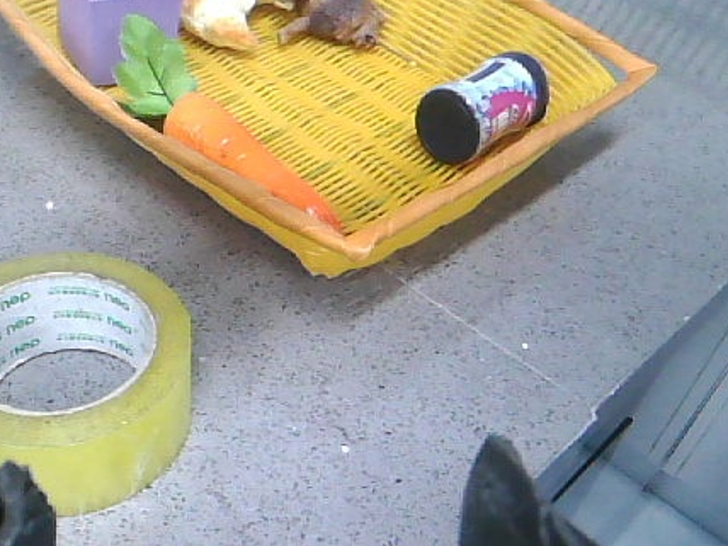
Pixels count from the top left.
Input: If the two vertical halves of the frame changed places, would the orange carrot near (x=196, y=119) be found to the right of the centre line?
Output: yes
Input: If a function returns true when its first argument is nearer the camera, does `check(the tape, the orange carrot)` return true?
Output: yes
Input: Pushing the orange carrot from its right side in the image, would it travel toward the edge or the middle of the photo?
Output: the edge
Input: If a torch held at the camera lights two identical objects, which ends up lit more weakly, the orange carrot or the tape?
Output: the orange carrot
